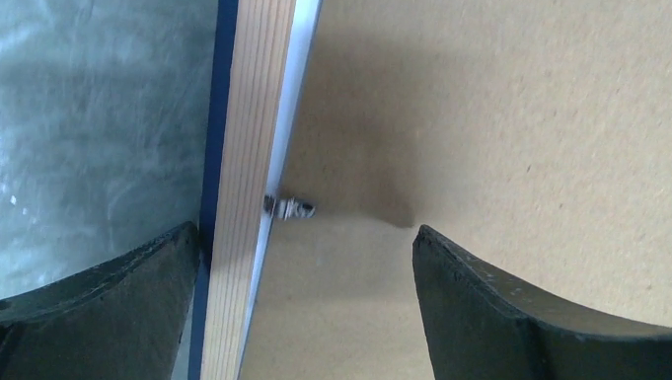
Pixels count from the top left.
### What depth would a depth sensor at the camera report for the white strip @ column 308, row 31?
127 mm

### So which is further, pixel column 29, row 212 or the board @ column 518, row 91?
the board @ column 518, row 91

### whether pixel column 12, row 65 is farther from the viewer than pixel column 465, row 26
nope

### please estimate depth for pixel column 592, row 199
187 mm

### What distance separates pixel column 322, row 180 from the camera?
154 mm

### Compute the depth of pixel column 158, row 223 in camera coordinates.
143 mm

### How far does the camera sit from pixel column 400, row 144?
155 mm

